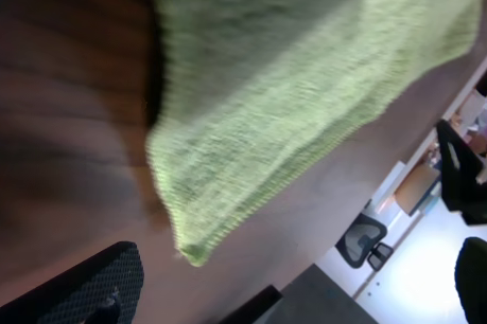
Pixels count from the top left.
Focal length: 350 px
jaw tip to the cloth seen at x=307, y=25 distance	7.5 cm
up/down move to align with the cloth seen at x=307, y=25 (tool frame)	up 5.3 cm
